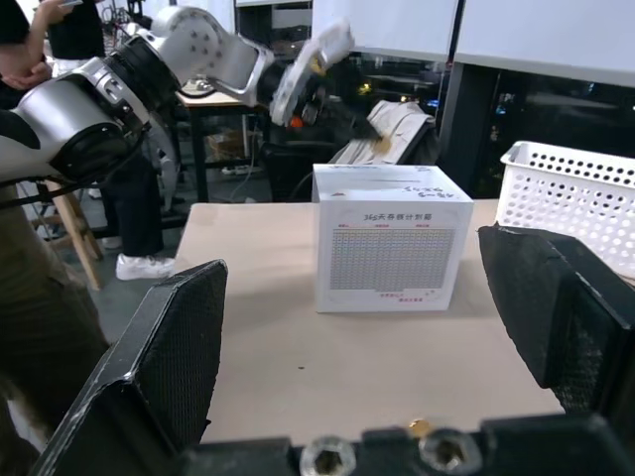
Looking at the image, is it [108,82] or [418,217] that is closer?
[108,82]

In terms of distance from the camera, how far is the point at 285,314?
0.454m

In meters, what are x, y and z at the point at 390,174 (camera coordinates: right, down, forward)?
(0.093, -0.080, 0.475)

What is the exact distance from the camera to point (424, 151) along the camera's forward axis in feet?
3.884

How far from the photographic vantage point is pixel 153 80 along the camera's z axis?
0.350m

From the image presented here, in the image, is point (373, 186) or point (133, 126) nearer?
point (133, 126)

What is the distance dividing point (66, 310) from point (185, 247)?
370 millimetres

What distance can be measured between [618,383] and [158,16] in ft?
1.355

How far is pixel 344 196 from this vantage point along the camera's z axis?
0.407m

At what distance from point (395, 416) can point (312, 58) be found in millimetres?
345

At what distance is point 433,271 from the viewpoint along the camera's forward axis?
43.0cm

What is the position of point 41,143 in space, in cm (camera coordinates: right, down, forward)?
(-22.3, -7.9, 31.5)

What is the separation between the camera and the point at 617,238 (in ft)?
1.709

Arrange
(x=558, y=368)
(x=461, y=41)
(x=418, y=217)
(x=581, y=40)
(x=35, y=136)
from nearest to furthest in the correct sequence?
(x=558, y=368)
(x=35, y=136)
(x=418, y=217)
(x=581, y=40)
(x=461, y=41)

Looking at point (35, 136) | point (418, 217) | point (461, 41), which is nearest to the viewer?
point (35, 136)

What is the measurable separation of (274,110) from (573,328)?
0.378 metres

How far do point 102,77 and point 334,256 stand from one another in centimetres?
27.8

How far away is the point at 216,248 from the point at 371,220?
0.250m

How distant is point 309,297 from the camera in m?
0.487

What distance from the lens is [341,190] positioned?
1.371ft

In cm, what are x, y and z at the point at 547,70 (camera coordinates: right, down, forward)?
(53.8, -39.0, 88.9)

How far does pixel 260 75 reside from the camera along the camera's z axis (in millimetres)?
394
